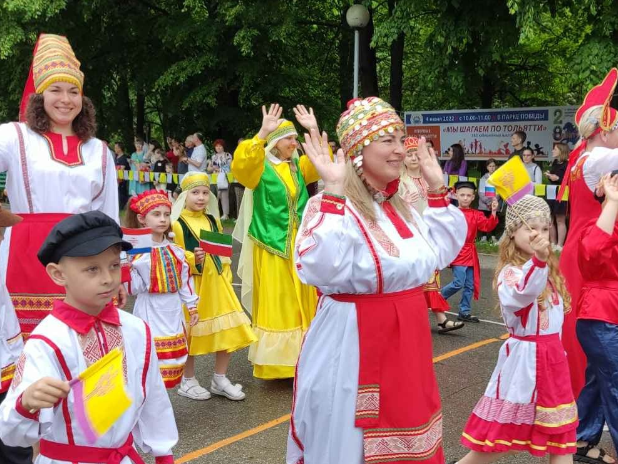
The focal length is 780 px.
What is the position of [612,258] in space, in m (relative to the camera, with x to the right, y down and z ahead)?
(1.61, 0.14, 4.05)

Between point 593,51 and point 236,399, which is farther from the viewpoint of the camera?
point 593,51

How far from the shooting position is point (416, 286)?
296cm

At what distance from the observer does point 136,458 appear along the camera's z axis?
2608mm

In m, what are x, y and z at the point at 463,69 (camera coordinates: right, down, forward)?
(2.69, -2.82, 13.57)

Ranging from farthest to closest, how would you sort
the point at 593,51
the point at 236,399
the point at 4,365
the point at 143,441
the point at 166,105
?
the point at 166,105, the point at 593,51, the point at 236,399, the point at 4,365, the point at 143,441

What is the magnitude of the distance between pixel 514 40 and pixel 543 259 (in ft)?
33.9

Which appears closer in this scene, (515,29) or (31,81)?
(31,81)

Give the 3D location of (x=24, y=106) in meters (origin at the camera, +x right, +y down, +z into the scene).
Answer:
(-1.51, -0.66, 4.30)

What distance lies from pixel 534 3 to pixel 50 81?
8.24 metres

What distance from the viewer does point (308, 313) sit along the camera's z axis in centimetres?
603

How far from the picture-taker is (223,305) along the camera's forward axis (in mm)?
5910

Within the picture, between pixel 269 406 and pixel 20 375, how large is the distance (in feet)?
10.9

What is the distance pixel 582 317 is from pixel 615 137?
3.90ft

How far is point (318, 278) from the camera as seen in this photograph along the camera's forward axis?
2.83 m

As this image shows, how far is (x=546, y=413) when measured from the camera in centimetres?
365

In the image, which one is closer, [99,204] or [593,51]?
[99,204]

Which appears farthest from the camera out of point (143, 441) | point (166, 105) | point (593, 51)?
point (166, 105)

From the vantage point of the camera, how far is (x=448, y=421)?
5.17 m

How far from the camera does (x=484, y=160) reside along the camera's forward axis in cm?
1492

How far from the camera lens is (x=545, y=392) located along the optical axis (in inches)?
145

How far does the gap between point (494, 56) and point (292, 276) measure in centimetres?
815

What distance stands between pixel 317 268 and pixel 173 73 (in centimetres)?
1532
